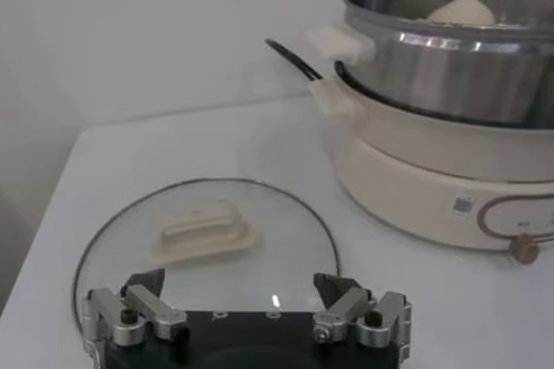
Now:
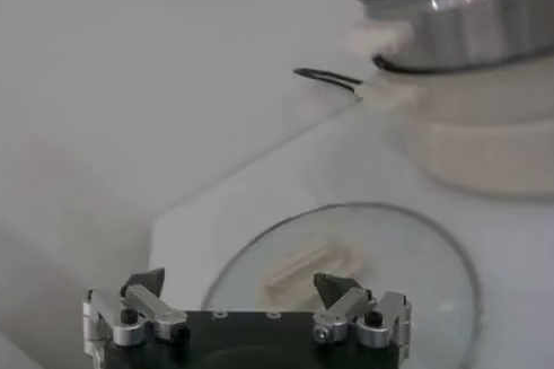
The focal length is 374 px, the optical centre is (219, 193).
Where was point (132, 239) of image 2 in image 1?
[48, 145]
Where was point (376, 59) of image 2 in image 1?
[337, 62]
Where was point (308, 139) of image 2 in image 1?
[254, 111]
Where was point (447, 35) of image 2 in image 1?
[401, 68]
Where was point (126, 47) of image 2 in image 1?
out of view
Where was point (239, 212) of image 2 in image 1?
[164, 157]
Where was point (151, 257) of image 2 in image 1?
[62, 170]
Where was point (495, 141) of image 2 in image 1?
[400, 177]
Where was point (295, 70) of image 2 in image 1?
[267, 40]
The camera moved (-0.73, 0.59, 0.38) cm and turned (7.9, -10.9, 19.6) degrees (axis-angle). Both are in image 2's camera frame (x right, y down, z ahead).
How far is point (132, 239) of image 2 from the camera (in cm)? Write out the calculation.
Match in image 1: (48, 145)
Lens distortion: small
With the camera's turn undone = (48, 145) rotated by (-7.9, 10.9, -19.6) degrees = (129, 242)
Shift in x = 129 − 132 = -3 px, too small to triangulate
Depth by eye ≈ 71.8 cm
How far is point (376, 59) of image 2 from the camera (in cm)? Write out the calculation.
Match in image 1: (337, 62)
Lens distortion: small
With the camera's turn undone = (337, 62) rotated by (-7.9, 10.9, -19.6) degrees = (367, 66)
Shift in x = 367 − 376 = -9 px, too small to triangulate
Depth by eye ≈ 39.9 cm
